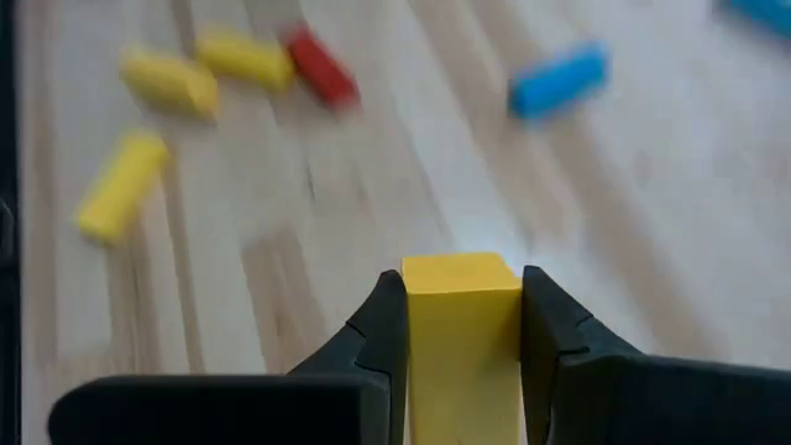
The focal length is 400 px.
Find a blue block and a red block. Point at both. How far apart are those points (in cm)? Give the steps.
Blue block: pixel (556, 82), depth: about 29.0 cm
Red block: pixel (330, 80), depth: about 29.6 cm
Offset across the image: about 16.5 cm
Depth offset = 29.6 - 29.0 = 0.6 cm
Total distance = sqrt(offset across the image^2 + depth offset^2) = sqrt(16.5^2 + 0.6^2) = 16.5 cm
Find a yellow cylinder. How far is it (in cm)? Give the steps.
Pixel: (168, 80)
Edges: (120, 72), (218, 93)
Apparent size = sqrt((218 - 120)^2 + (93 - 72)^2) = 100 px
Actual size: about 6.9 cm
Distance from the camera = focal length * actual size / apparent size = 400 * 6.9 / 100 = 27.6 cm
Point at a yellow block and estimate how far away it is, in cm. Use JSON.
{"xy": [462, 286], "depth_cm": 9.8}
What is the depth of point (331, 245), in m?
0.264
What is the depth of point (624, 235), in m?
0.262
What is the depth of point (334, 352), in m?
0.065
